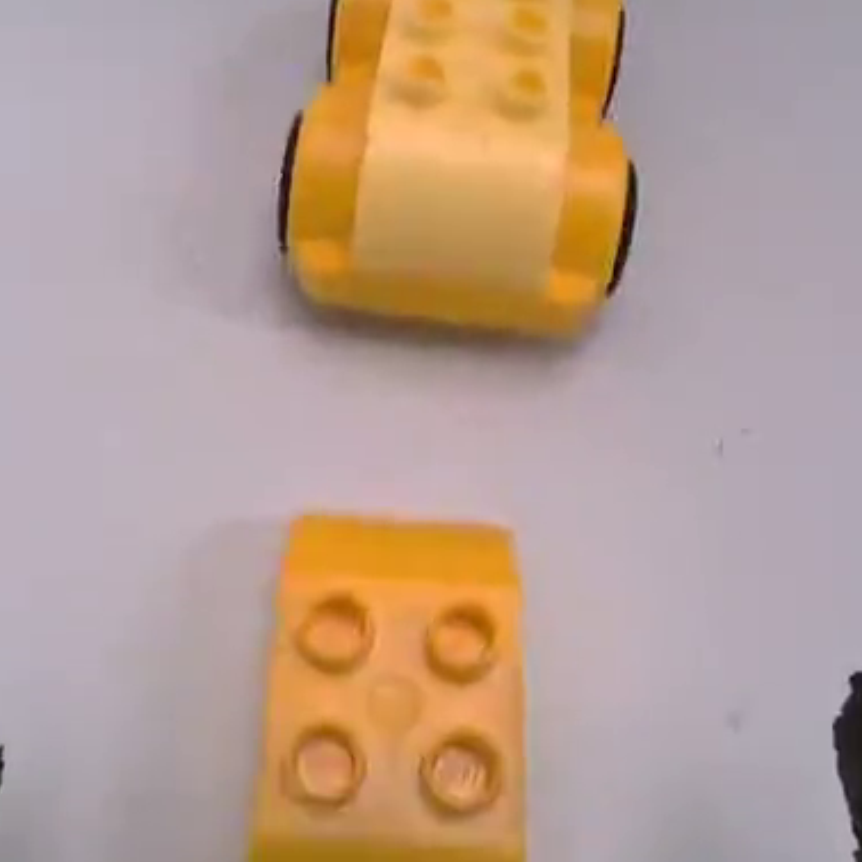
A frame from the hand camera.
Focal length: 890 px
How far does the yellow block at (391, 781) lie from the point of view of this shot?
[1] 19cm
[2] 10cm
2
